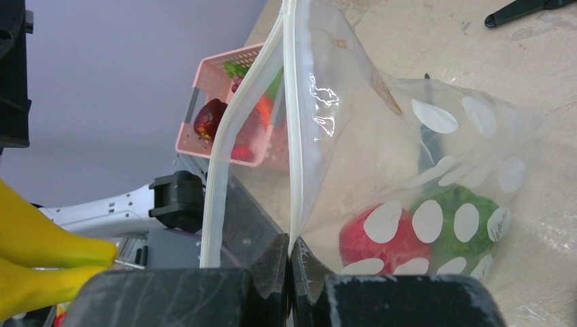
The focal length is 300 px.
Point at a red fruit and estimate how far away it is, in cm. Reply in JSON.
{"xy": [207, 120], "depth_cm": 59.9}
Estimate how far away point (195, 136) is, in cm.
65.1
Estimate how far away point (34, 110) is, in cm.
55.8
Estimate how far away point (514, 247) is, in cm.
28.0
